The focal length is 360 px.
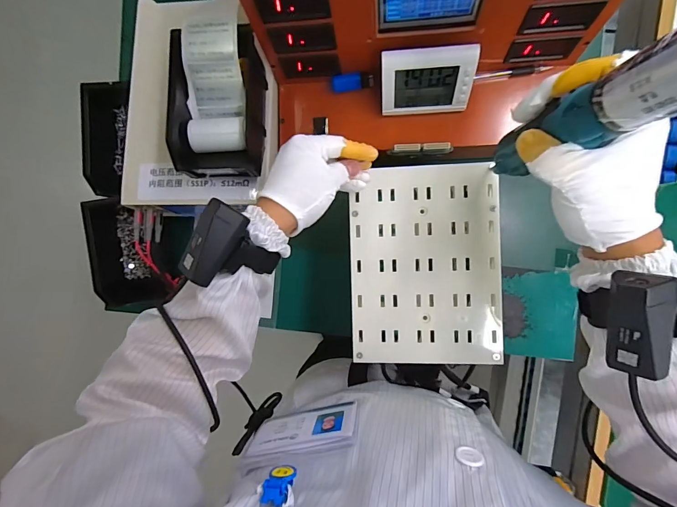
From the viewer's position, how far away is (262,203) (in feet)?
1.14

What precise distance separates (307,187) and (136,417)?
0.789 ft

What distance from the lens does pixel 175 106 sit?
0.44m

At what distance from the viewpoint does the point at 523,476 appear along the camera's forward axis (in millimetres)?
273

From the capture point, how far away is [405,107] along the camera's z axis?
19.02 inches

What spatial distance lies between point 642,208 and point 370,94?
360 millimetres

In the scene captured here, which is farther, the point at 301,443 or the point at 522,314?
the point at 522,314

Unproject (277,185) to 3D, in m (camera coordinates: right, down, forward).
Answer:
(-0.057, -0.064, 0.340)

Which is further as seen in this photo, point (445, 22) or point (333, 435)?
point (445, 22)

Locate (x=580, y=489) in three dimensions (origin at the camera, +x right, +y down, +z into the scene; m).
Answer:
(0.374, 0.365, 0.556)

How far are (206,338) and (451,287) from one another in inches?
10.79

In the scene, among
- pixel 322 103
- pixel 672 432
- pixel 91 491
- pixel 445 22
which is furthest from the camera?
pixel 322 103

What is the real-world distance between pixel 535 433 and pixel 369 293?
798mm

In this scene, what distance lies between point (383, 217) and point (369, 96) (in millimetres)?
189

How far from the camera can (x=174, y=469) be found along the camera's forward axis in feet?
0.83

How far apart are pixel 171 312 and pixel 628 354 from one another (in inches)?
13.93

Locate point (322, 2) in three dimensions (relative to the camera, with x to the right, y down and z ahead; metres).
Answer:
(-0.017, -0.269, 0.387)

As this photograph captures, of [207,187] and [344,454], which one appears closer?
[344,454]

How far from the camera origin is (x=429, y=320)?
16.89 inches

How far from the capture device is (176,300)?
1.054 feet

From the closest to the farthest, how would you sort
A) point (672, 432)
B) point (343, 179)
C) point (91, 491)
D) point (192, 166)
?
point (91, 491), point (672, 432), point (343, 179), point (192, 166)

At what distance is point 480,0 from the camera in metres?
0.38

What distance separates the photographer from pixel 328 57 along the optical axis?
46.3cm
